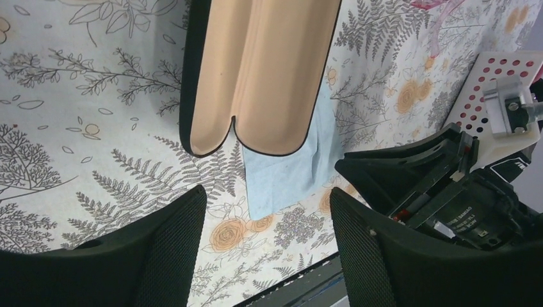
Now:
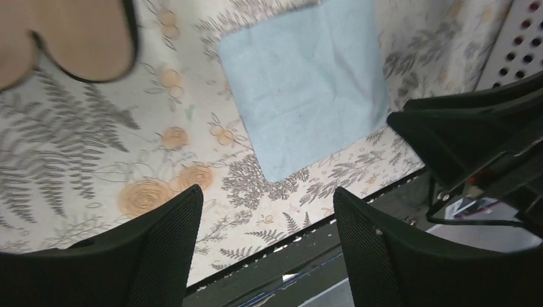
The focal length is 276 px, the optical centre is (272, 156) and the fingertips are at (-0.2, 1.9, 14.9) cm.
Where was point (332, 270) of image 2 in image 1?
[315, 304]
